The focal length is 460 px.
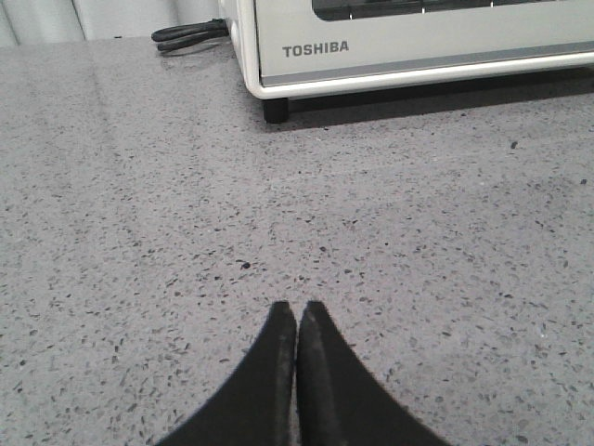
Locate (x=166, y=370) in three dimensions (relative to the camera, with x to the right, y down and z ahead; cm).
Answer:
(-4.6, 5.8, 16.1)

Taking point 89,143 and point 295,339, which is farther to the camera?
point 89,143

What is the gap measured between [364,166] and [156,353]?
0.149 meters

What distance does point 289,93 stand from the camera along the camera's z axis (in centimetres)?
29.1

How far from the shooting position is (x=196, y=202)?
245 mm

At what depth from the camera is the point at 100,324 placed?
0.180m

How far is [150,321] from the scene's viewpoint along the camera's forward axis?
0.590ft

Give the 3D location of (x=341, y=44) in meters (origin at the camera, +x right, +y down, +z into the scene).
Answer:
(0.027, -0.099, 0.285)

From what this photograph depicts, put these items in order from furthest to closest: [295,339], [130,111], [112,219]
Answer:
[130,111], [112,219], [295,339]

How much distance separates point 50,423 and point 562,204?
0.225m

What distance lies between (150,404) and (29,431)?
3.8 cm

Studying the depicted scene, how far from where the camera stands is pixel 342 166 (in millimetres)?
262

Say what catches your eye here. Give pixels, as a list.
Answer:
- black cable [190, 34]

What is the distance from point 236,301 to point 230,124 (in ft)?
0.559

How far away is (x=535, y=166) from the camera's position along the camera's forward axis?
0.243 meters

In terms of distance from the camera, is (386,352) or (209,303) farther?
(209,303)

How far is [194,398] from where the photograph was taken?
15.2cm

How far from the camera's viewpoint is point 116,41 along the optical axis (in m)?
0.535
